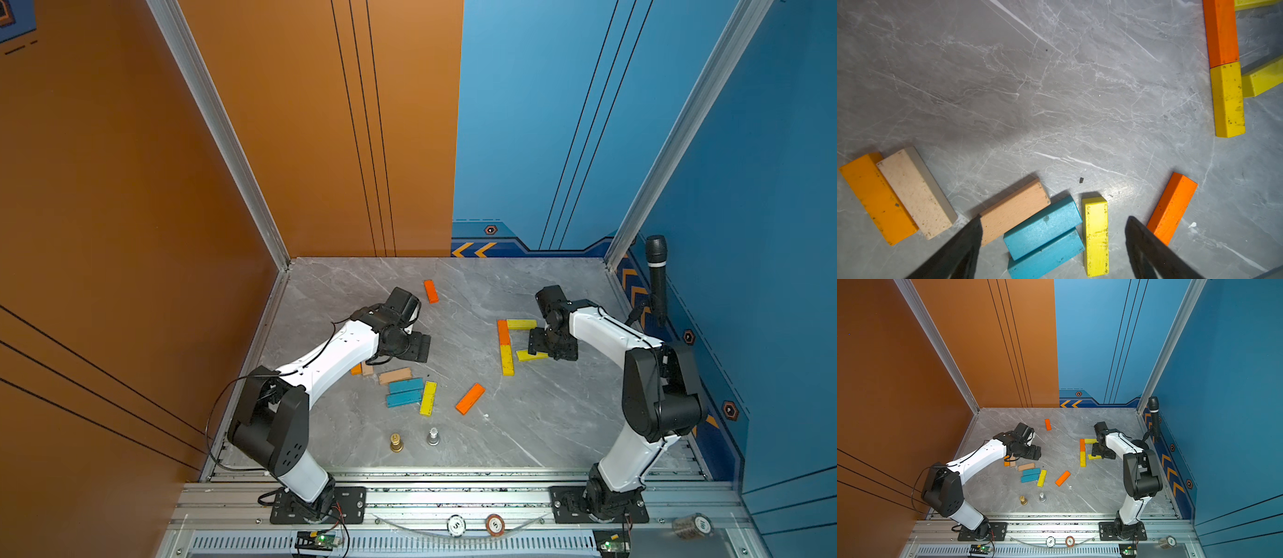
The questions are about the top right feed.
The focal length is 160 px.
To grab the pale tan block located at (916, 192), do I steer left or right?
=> left
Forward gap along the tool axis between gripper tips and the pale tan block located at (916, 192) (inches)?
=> 2.2 inches
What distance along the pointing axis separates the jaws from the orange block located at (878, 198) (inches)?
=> 2.0 inches
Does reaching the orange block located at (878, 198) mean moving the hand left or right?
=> left
